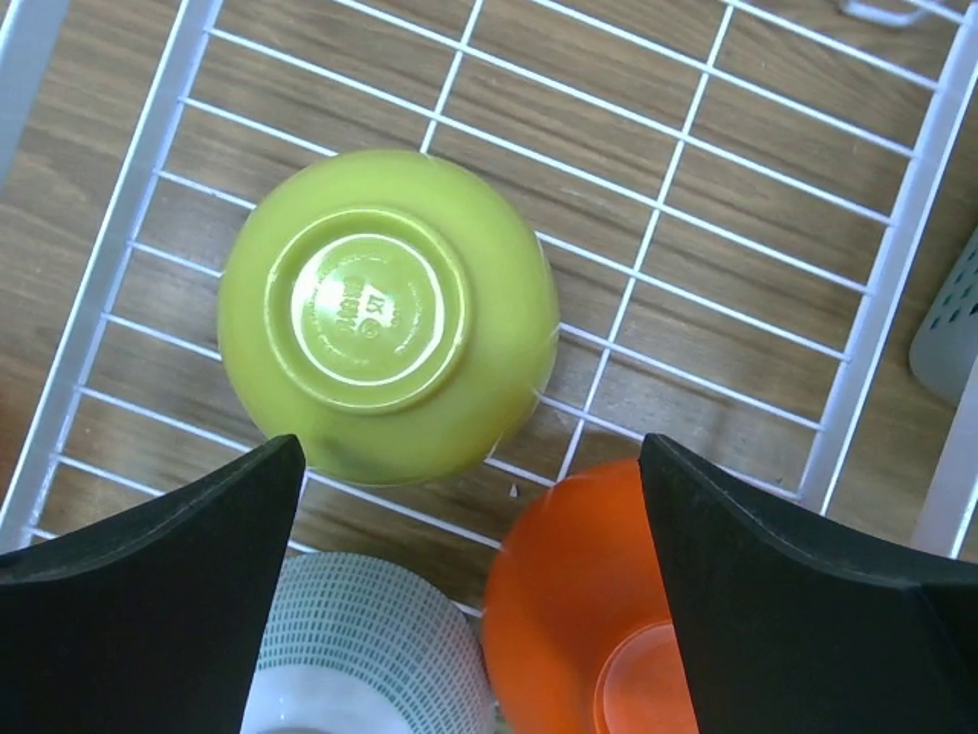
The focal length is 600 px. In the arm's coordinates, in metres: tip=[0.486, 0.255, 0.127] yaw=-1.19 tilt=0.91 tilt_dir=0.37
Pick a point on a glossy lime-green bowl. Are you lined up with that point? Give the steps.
Glossy lime-green bowl: at (388, 298)
Going straight down, the gripper lands at: (470, 443)
Gap right in the picture ≈ -0.019 m
Gap up in the picture ≈ 0.038 m
Picture right, in the arm's axes = (cos(yaw), sin(yaw)) = (cos(-1.19), sin(-1.19)) = (0.372, -0.928)
Picture up, in the arm's axes = (-sin(yaw), cos(yaw)) = (0.928, 0.372)
Move = gap right × picture right + gap up × picture up = -0.019 × (0.372, -0.928) + 0.038 × (0.928, 0.372) = (0.028, 0.032) m
New position = tip + move = (0.486, 0.255) + (0.028, 0.032) = (0.514, 0.287) m
Distance to move = √(0.028² + 0.032²) = 0.043 m
Lined up (within 0.02 m)? 0.043 ≥ 0.02, so no
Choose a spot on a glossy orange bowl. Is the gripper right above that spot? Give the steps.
Glossy orange bowl: at (578, 638)
Going straight down, the gripper lands at: (470, 443)
Gap right in the picture ≈ 0.029 m
Gap up in the picture ≈ -0.051 m
Picture right, in the arm's axes = (cos(yaw), sin(yaw)) = (cos(-1.19), sin(-1.19)) = (0.372, -0.928)
Picture up, in the arm's axes = (-sin(yaw), cos(yaw)) = (0.928, 0.372)
Move = gap right × picture right + gap up × picture up = 0.029 × (0.372, -0.928) + (-0.051) × (0.928, 0.372) = (-0.037, -0.046) m
New position = tip + move = (0.486, 0.255) + (-0.037, -0.046) = (0.449, 0.209) m
Distance to move = √((-0.037)² + (-0.046)²) = 0.059 m
Lined up (within 0.02 m)? 0.059 ≥ 0.02, so no
